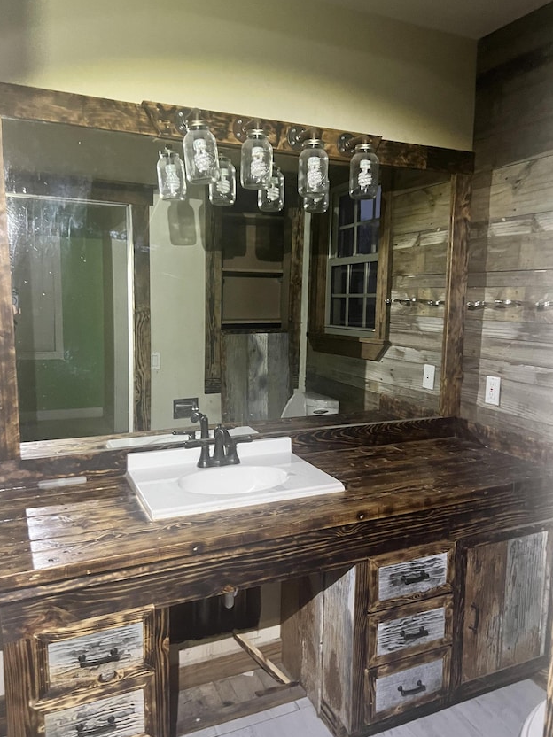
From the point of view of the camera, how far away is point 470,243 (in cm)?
219

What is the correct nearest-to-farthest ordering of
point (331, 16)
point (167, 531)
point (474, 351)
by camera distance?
1. point (167, 531)
2. point (331, 16)
3. point (474, 351)

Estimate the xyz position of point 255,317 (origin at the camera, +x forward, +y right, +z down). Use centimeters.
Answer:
(195, -7, -18)

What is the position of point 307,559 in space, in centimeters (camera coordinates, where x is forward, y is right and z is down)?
(148, 8, 51)

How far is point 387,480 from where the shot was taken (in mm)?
1721

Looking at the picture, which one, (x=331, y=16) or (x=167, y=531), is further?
(x=331, y=16)

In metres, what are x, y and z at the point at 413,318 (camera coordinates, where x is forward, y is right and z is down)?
(2.23, 0.56, -0.20)

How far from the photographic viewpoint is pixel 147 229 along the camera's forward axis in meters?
1.74

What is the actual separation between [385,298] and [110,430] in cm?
118

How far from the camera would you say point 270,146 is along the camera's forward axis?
180 centimetres

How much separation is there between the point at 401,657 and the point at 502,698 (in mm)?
497

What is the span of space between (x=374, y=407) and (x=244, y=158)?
1046mm

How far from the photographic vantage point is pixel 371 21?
1.92m

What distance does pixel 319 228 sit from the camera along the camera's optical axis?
1.98 metres

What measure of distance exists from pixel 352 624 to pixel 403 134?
1689mm

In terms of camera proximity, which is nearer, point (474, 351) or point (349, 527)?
point (349, 527)

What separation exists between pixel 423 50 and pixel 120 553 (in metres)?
1.99

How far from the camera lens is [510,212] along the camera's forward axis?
2022 millimetres

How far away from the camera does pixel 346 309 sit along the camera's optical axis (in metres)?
2.11

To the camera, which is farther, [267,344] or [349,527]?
[267,344]

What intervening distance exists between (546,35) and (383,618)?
1971 mm

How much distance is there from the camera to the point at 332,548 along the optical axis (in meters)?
1.51

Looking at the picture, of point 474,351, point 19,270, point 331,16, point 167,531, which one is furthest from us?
point 474,351
